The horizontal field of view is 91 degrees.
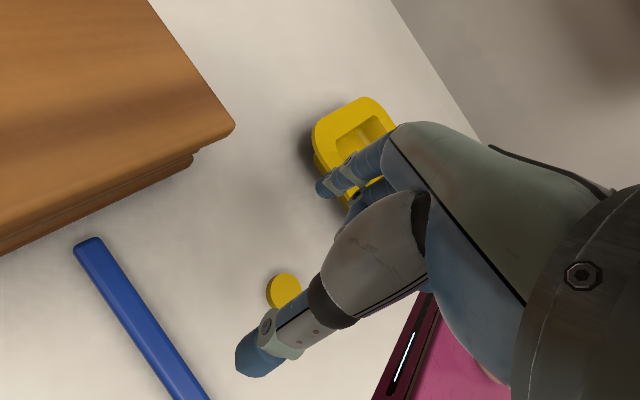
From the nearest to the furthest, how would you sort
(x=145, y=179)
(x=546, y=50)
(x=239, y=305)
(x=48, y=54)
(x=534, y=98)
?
(x=48, y=54)
(x=145, y=179)
(x=239, y=305)
(x=546, y=50)
(x=534, y=98)

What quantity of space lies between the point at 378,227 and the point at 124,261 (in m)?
0.14

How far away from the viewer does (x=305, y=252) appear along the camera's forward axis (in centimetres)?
23.0

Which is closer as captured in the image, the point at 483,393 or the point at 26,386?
the point at 26,386

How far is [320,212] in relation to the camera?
0.833 feet

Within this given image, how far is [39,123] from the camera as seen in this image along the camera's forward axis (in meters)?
0.09

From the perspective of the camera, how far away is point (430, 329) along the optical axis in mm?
532

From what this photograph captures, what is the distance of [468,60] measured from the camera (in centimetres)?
65.5

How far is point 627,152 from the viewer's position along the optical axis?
58.9cm

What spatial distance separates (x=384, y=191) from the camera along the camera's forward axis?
0.14 metres

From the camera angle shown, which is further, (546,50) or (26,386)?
(546,50)

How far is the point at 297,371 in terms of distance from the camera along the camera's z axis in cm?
19.3

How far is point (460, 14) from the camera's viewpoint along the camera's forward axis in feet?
2.05

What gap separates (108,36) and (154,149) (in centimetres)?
4.7

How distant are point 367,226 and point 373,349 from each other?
19.1cm

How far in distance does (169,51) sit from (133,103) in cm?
3.3

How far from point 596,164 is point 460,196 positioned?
764mm

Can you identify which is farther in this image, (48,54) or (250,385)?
(250,385)

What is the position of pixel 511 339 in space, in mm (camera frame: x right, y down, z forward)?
(31, 23, 51)

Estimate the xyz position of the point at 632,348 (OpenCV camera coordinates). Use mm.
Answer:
(30, 14, 30)

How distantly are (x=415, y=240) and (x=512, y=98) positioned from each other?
2.350 feet

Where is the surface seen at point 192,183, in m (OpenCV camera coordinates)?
(-0.079, -0.010, 0.194)

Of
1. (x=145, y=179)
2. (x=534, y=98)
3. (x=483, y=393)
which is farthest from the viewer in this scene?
(x=534, y=98)
